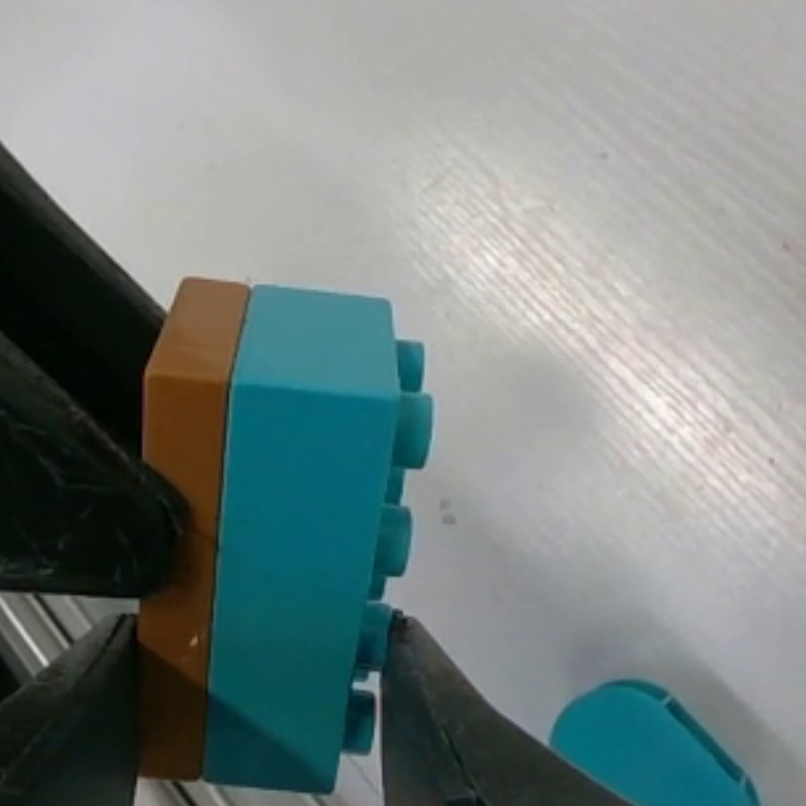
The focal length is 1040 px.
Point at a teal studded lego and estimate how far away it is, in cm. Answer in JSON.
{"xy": [333, 412], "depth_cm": 11.6}
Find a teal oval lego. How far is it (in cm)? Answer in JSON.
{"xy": [625, 733], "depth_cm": 28.7}
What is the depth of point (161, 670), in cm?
13.4
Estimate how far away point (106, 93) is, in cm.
42.3
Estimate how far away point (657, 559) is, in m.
0.318
